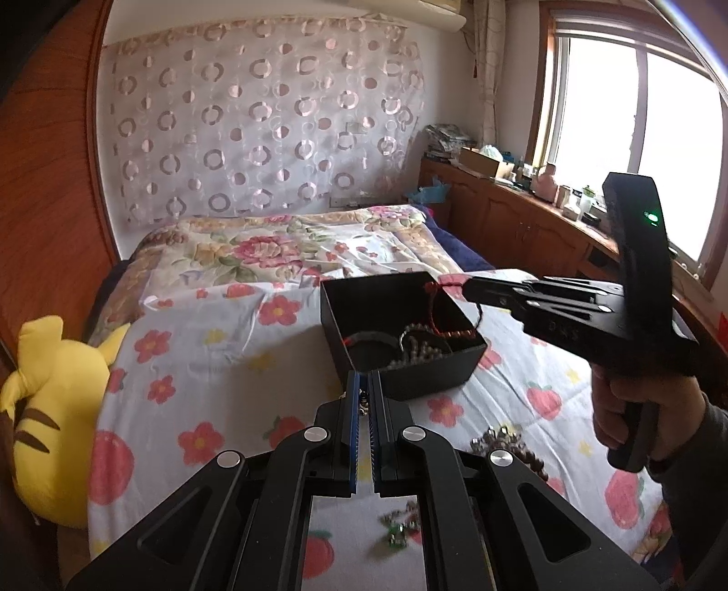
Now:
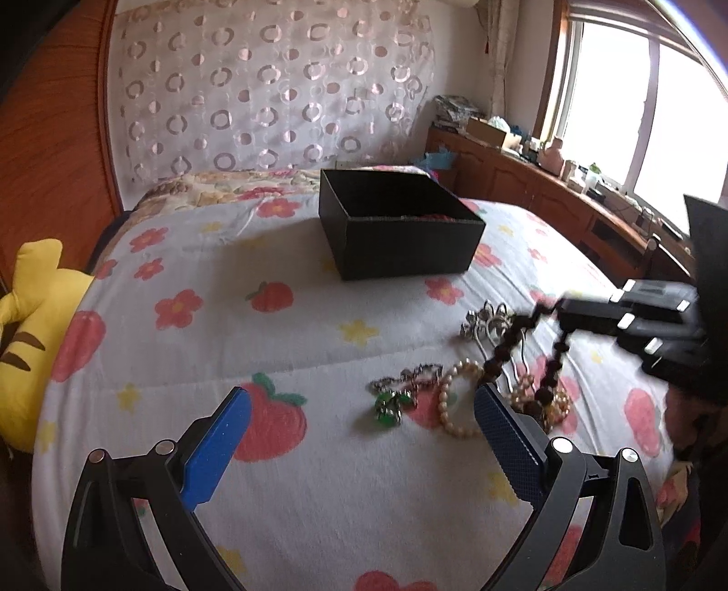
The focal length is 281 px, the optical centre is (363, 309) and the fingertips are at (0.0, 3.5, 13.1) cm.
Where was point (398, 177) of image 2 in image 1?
[398, 280]
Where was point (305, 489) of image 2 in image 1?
out of view
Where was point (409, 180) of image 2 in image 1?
[409, 281]
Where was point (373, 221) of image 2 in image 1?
[378, 371]
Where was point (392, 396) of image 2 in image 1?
[400, 529]
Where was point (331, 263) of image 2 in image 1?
[337, 389]
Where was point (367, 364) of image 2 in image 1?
[378, 500]
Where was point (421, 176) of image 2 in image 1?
[420, 274]
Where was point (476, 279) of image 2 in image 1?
[475, 389]
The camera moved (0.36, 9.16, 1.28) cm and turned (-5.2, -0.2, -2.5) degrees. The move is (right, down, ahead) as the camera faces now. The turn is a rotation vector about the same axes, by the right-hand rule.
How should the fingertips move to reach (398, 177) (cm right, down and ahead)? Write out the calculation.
Match in image 1: (398, 280)
Lens distortion: too large to triangulate
Estimated depth: about 29.6 cm
Right of the camera: about 4.1 cm
Down from the camera: about -15.1 cm
Offset = (right, down, depth) - fingertips = (4.1, -15.1, 29.6) - (0.0, 3.5, 13.1) = (4.1, -18.6, 16.5) cm
Between the fingers? no
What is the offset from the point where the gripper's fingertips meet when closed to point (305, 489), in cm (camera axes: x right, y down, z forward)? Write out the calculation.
Match in image 1: out of view, so can't triangulate
Estimated depth: about 11.3 cm
Right of the camera: about -2.8 cm
Down from the camera: about 8.7 cm
Offset = (right, down, depth) - fingertips = (-2.8, 8.7, 11.3) - (0.0, 3.5, 13.1) = (-2.8, 5.2, -1.8) cm
Between the fingers? no
